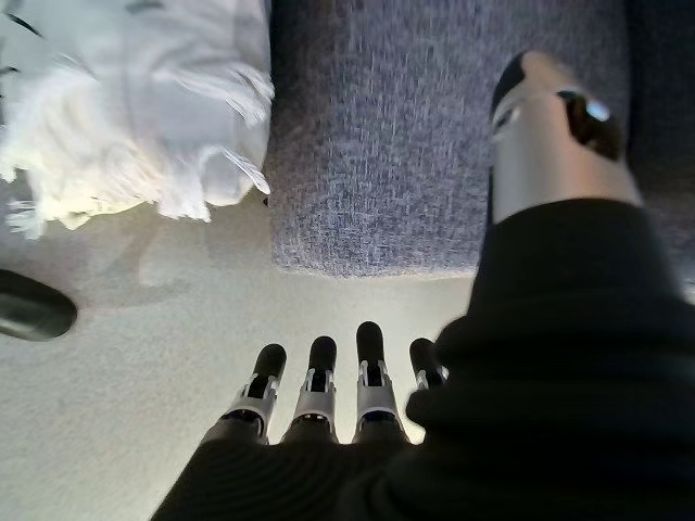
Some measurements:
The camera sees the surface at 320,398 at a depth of 4.6 in.
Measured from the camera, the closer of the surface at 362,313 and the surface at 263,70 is the surface at 263,70.
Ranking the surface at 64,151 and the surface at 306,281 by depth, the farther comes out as the surface at 306,281.
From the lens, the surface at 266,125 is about 8.0 in away.
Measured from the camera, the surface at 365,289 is 25.5 in away.
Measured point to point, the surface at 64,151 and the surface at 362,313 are 19.7 in apart.
